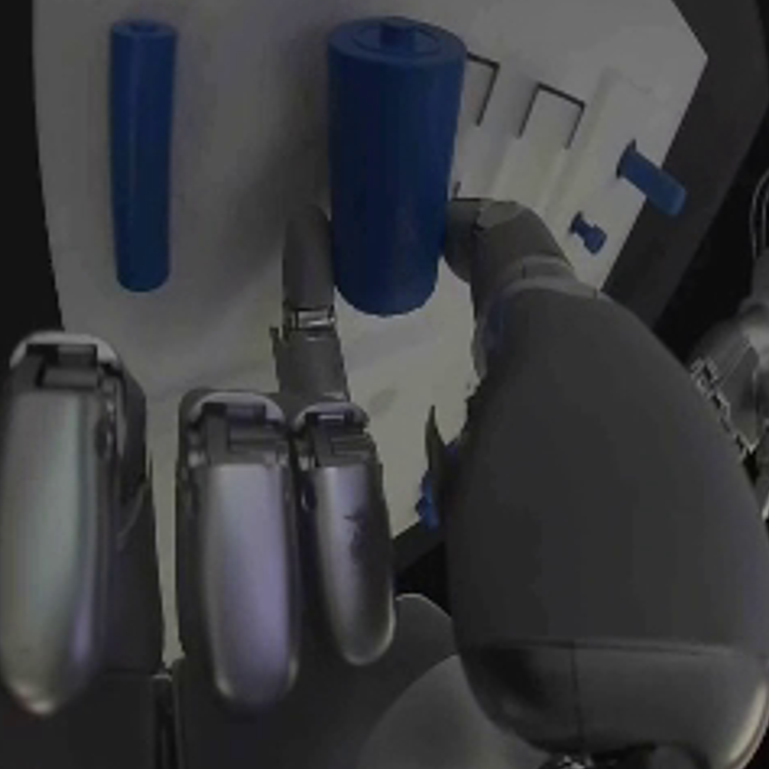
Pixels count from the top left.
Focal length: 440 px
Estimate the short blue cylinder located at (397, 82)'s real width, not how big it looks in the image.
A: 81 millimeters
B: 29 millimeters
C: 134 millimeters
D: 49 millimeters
B
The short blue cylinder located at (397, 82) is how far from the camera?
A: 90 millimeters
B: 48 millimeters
A
